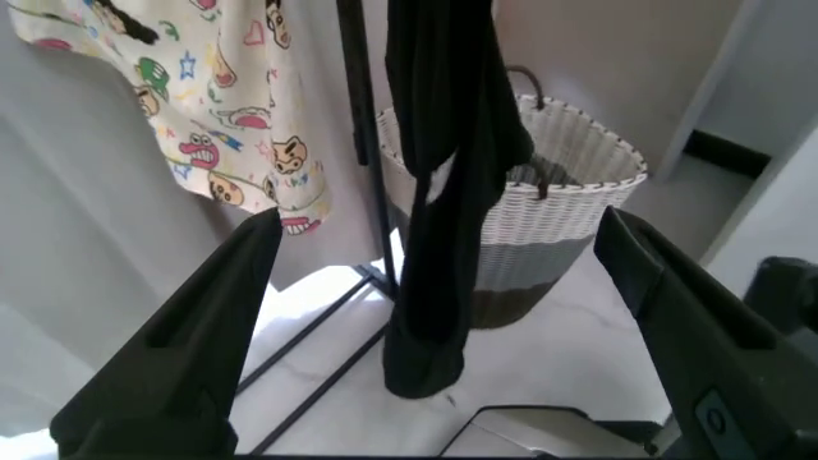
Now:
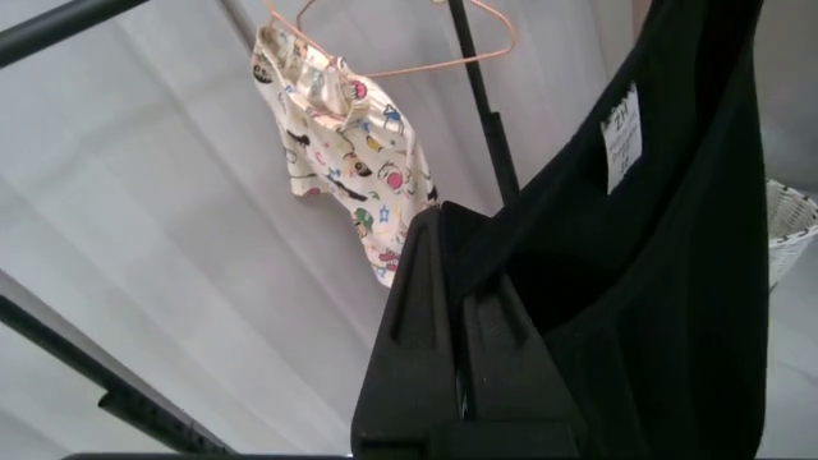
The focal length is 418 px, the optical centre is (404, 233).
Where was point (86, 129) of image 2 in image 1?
out of view
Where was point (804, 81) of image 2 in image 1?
[625, 62]
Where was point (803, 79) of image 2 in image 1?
[624, 60]
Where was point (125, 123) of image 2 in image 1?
out of view
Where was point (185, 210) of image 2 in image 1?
out of view
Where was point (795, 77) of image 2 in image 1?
[619, 57]
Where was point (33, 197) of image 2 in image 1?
out of view
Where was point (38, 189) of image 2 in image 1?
out of view
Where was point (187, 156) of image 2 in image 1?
out of view
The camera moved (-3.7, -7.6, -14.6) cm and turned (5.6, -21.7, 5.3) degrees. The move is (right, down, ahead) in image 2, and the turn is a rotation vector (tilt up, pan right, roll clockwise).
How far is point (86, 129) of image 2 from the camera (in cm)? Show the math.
In image 1: out of view, so can't triangulate
Estimated depth ≈ 60.3 cm
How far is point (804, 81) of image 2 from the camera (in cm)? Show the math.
In image 1: (625, 62)
Lens distortion: small
Without the rotation = (625, 62) rotated by (-5.6, 21.7, -5.3) degrees = (851, 26)
Shift in y = 26 - 81 = -55 px
Pixels from centre = 26 - 233 = -207 px
Depth = (focal length × move down - pixels from centre × move ahead) / shift = (418 × (-7.6) - (-207) × (-14.6)) / (-55) = (-3176.8 - 3022.2) / (-55) = -6199 / (-55) = 112.7 cm
